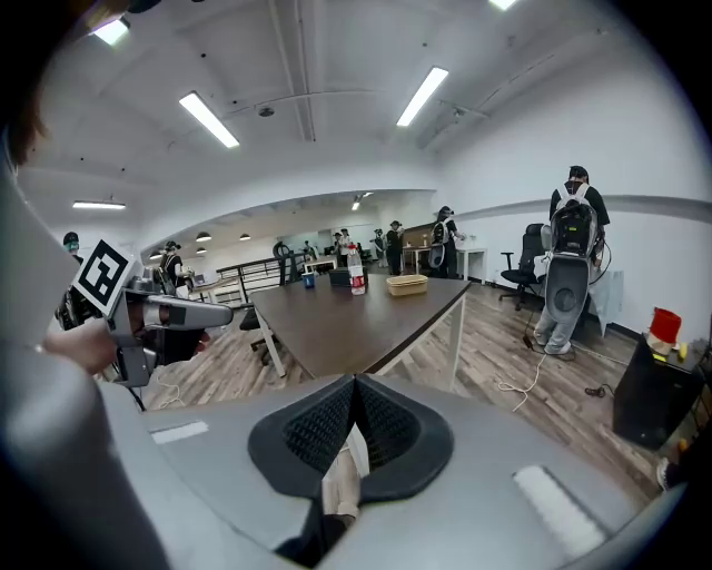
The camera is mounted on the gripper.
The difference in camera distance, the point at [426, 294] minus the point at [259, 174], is -204 centimetres.
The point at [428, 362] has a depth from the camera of 131 centimetres.
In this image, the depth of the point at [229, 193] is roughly 265 centimetres.
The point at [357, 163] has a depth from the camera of 306 centimetres.
